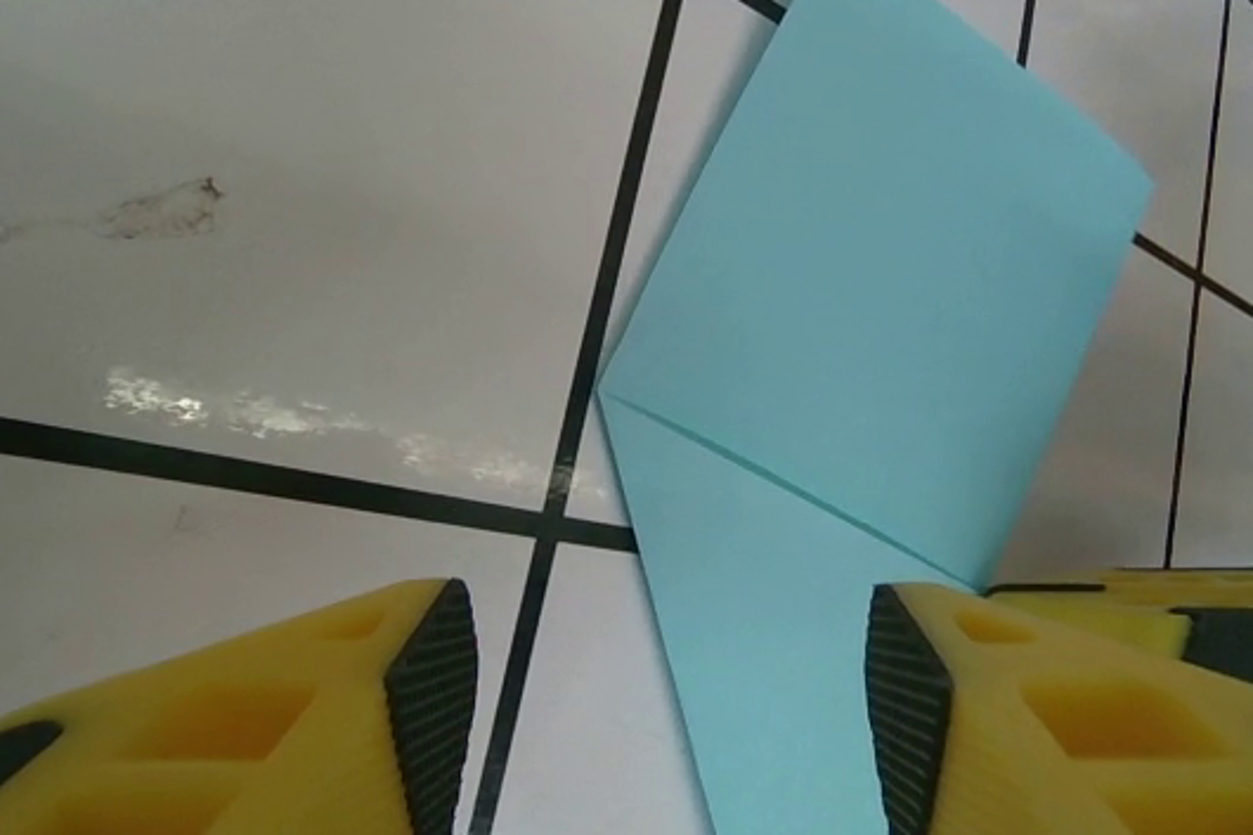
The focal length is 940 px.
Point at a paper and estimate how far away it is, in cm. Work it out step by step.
Location: (838, 382)
Endpoints: (690, 738), (981, 36)
Size in pixels = sqrt((981 - 690)^2 + (738 - 36)^2) = 760 px
Physical size: about 16.1 cm
Distance from the camera = focal length * physical size / size in pixels = 940 * 16.1 / 760 = 19.9 cm
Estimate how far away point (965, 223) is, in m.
0.210
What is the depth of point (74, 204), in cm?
11.0
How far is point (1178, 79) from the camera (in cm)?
27.2
